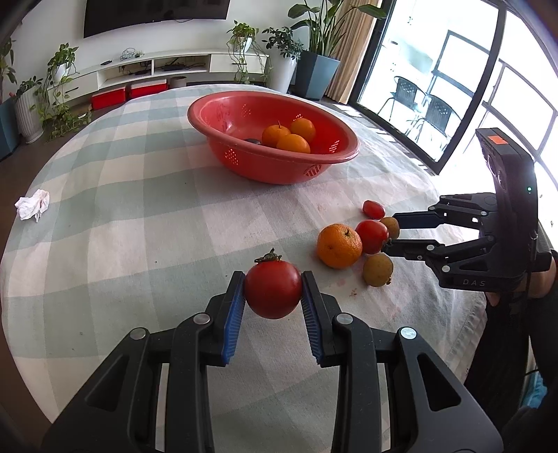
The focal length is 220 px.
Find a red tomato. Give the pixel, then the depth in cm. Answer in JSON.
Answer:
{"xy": [273, 292], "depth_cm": 10.3}

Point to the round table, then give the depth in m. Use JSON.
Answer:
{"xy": [146, 194], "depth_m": 0.179}

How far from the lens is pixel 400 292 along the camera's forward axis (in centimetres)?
16.8

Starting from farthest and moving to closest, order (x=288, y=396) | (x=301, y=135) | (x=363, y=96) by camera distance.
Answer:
(x=363, y=96) → (x=301, y=135) → (x=288, y=396)

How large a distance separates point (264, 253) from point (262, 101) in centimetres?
23.0

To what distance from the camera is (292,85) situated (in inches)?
82.49

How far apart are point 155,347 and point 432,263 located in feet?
0.636

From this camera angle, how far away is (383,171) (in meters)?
0.306

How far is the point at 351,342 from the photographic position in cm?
6.4

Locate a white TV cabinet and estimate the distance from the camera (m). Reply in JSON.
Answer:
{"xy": [157, 70], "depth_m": 1.340}

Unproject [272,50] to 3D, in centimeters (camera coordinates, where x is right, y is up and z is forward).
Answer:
(0.3, 163.9, 156.4)

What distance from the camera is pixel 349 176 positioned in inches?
10.51

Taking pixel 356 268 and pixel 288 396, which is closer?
pixel 288 396

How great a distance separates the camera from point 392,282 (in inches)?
6.86

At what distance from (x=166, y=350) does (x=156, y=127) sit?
310 millimetres

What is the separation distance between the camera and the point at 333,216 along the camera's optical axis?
21.4 centimetres

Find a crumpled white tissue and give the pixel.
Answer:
(33, 205)

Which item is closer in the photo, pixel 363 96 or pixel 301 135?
pixel 301 135

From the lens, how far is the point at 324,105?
2.037 metres

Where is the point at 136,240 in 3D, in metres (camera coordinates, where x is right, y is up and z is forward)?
(-0.108, -0.014, 0.147)
